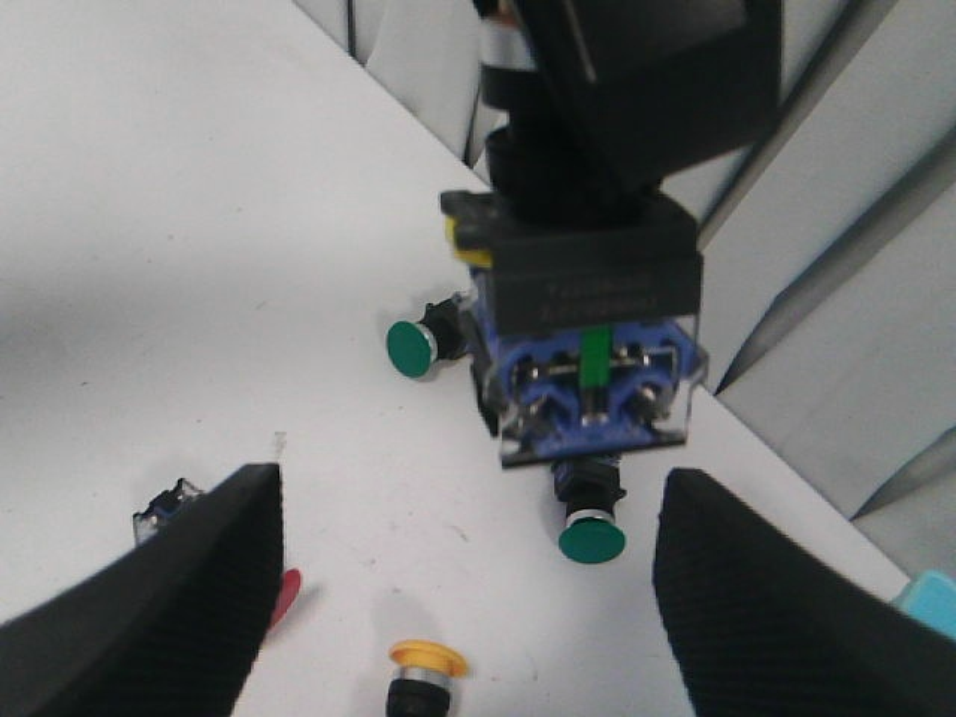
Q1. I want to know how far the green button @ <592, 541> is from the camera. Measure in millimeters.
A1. Roughly 428 mm from the viewpoint.

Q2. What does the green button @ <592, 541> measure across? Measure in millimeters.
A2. My estimate is 38 mm.

